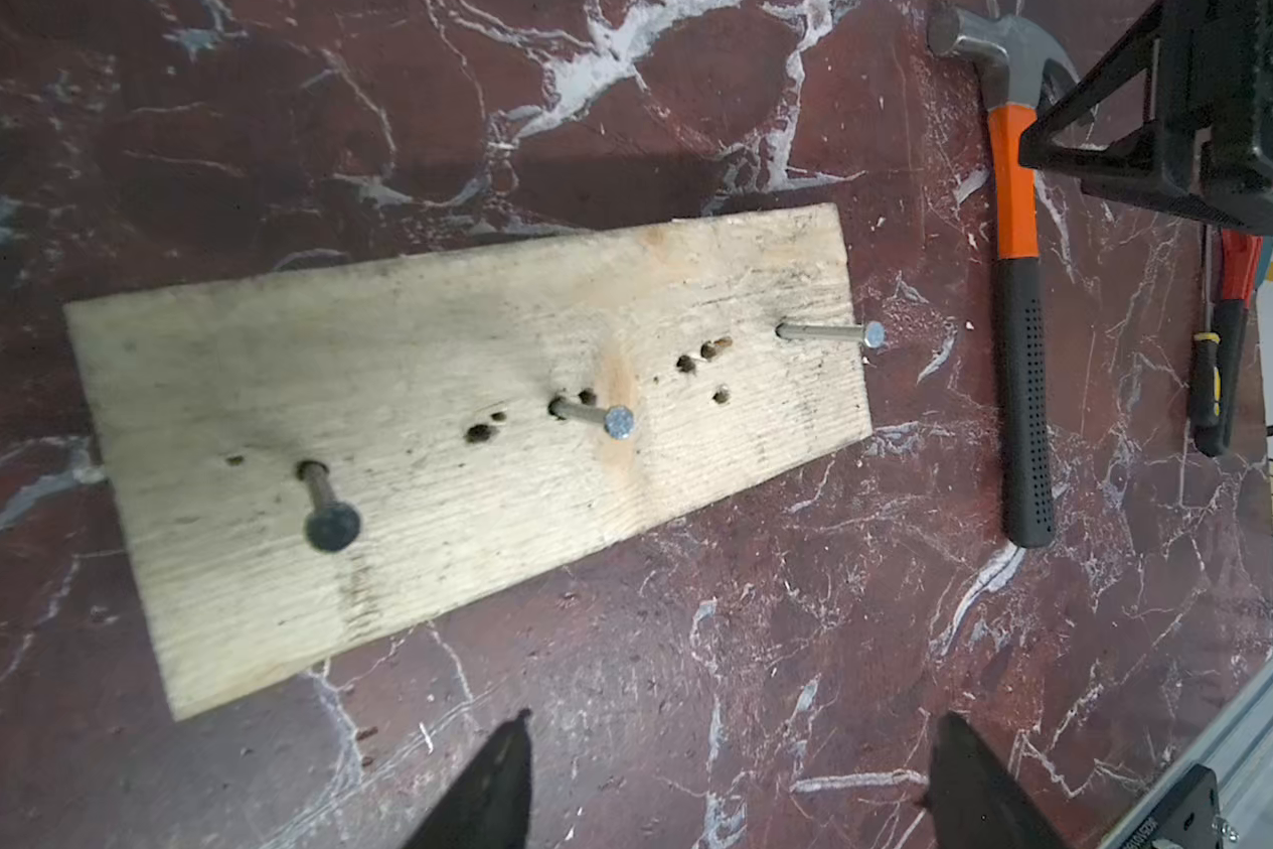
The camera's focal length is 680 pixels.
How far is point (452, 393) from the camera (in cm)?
16.4
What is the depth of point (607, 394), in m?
0.187
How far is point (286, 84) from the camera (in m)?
0.179
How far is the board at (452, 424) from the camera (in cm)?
17.6
